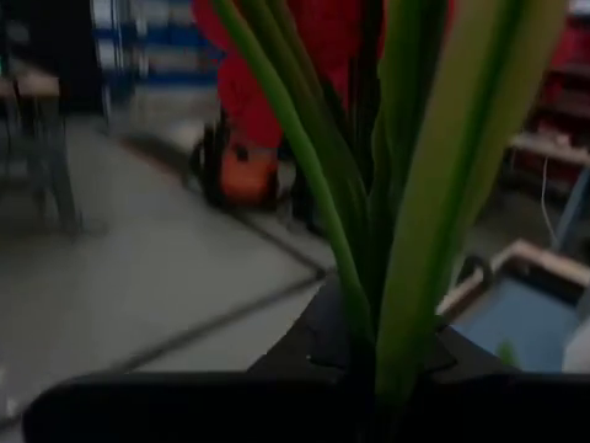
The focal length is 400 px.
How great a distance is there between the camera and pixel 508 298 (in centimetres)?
66.3

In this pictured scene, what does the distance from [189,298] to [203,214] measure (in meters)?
0.962

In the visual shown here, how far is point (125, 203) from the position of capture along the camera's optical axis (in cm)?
285.3

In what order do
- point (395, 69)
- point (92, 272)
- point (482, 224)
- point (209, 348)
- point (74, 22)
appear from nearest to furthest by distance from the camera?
point (395, 69), point (209, 348), point (92, 272), point (482, 224), point (74, 22)

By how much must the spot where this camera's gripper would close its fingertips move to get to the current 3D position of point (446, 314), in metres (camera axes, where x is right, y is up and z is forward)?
(0.217, -0.124, 0.491)

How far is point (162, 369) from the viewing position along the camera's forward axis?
1554 mm

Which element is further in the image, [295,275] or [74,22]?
[74,22]

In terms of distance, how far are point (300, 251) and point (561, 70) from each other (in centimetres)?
307.5

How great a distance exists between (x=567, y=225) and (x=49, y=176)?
327.0cm

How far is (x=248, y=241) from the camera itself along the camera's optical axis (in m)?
2.537

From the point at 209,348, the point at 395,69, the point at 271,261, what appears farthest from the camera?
the point at 271,261

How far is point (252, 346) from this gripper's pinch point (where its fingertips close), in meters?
1.688

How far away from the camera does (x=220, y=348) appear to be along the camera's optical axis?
66.05 inches

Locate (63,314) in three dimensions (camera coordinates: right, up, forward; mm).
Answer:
(-998, -403, 1796)

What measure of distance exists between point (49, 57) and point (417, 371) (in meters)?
4.909

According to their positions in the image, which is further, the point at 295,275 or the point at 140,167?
the point at 140,167

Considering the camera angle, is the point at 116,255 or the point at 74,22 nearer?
the point at 116,255

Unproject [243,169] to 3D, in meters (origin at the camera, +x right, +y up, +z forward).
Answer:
(-0.355, 0.369, 2.872)

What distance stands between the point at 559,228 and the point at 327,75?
125.36 inches

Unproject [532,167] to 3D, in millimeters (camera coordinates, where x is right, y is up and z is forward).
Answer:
(2358, 530, 3748)

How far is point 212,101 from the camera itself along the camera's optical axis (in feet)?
17.915

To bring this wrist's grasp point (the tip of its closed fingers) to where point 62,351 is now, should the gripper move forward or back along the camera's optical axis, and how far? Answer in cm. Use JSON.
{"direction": "forward", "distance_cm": 149.3}

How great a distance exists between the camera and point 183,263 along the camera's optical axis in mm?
2232

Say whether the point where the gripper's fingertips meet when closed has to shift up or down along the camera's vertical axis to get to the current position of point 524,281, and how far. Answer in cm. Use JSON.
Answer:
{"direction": "down", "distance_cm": 9.2}

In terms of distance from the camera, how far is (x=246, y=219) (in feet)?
9.222

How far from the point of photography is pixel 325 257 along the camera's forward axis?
96.23 inches

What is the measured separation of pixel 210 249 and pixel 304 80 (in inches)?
94.30
